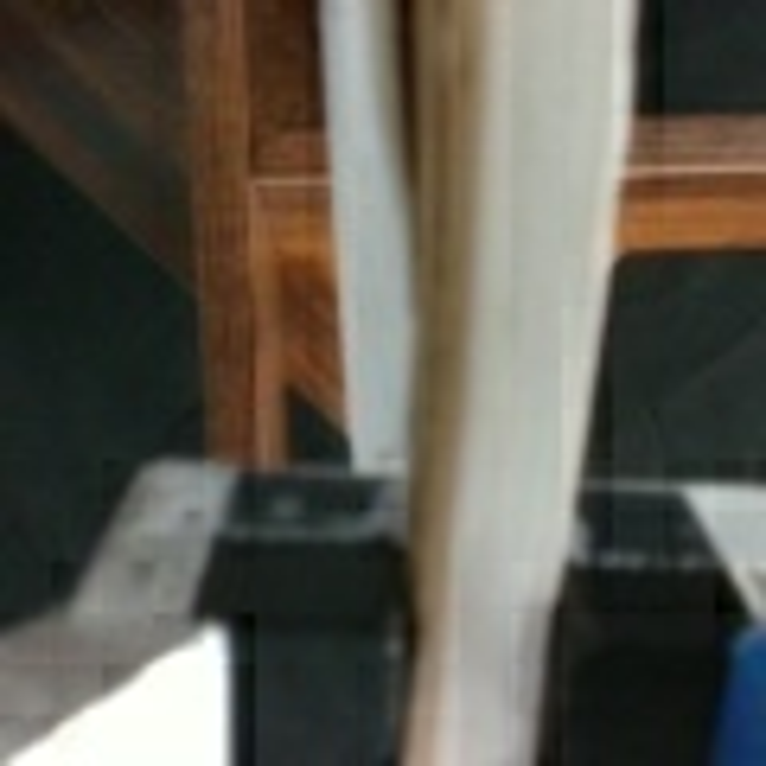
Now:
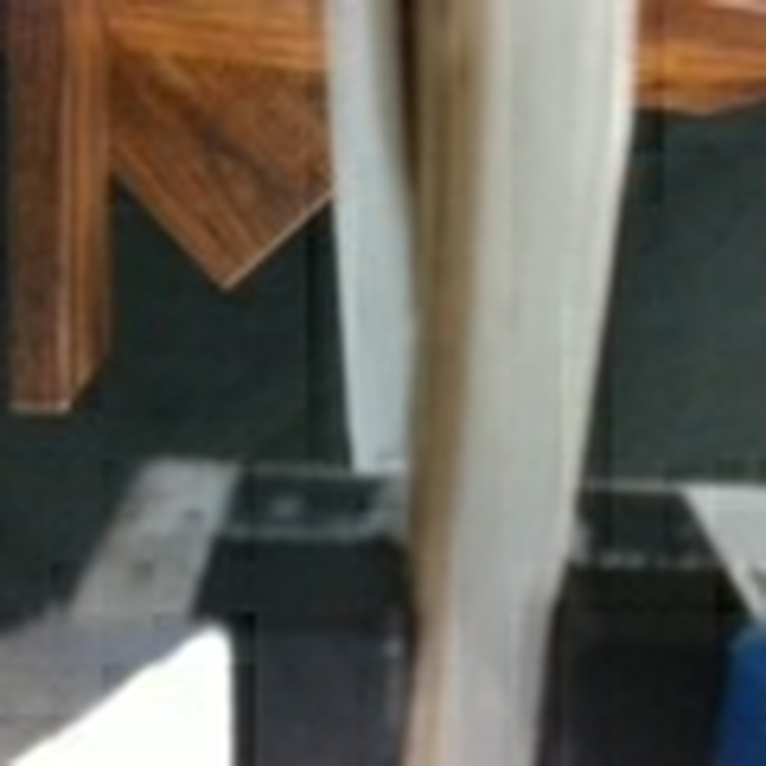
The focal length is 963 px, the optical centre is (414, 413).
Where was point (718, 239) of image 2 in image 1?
out of view
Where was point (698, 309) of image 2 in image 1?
out of view
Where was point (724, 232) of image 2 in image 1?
out of view
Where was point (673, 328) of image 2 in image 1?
out of view
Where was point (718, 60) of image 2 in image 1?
out of view
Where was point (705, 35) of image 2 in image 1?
out of view
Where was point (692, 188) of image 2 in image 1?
out of view
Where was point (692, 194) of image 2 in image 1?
out of view
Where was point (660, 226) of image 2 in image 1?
out of view
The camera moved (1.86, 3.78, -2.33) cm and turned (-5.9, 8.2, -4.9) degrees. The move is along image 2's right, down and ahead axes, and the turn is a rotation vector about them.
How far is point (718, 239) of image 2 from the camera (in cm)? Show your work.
In image 1: out of view, so can't triangulate
Depth by eye ~ 60.9 cm
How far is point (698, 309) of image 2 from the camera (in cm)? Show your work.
In image 1: out of view, so can't triangulate
Depth by eye ~ 62.6 cm
